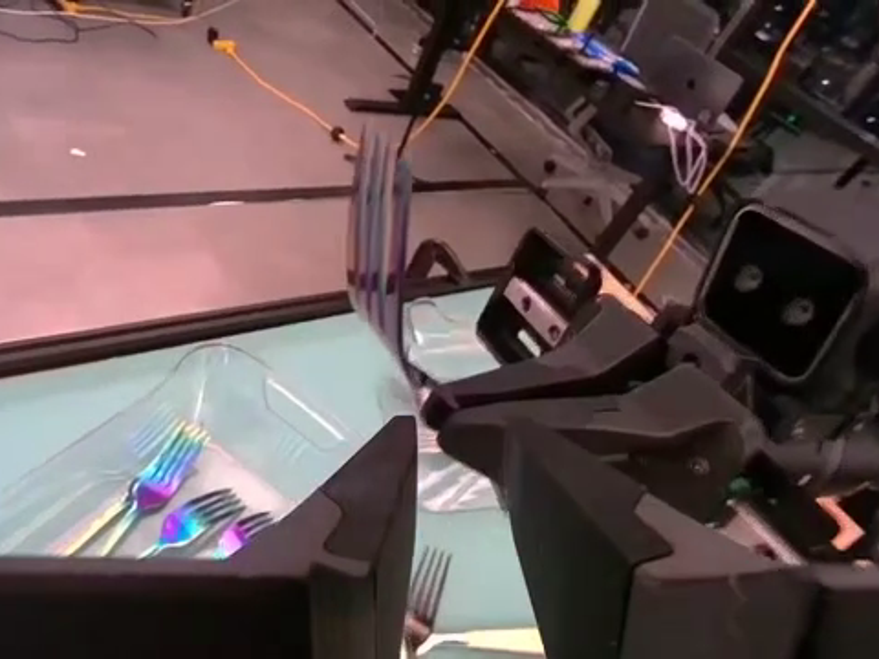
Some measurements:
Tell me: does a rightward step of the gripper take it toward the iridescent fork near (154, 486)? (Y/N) N
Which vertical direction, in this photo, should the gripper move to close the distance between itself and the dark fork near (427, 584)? down
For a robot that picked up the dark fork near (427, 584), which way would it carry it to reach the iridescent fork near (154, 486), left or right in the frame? left
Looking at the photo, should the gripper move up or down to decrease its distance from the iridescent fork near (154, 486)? down
